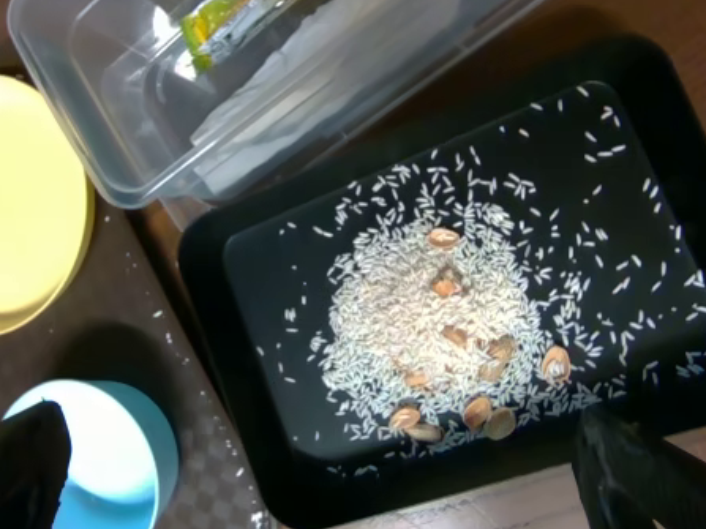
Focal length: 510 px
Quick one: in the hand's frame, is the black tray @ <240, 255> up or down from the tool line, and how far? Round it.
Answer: The TCP, moving up or down in the tool frame to center on the black tray @ <240, 255>, needs to go 6 cm down.
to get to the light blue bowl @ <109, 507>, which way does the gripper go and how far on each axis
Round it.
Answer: Estimate: 14 cm left, 23 cm down and 18 cm forward.
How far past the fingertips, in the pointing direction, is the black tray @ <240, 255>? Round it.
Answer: 23 cm forward.
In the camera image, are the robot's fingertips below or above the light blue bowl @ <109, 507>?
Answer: In the camera image, the robot's fingertips are above the light blue bowl @ <109, 507>.
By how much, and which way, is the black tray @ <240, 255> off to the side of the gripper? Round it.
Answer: From here, 5 cm left.
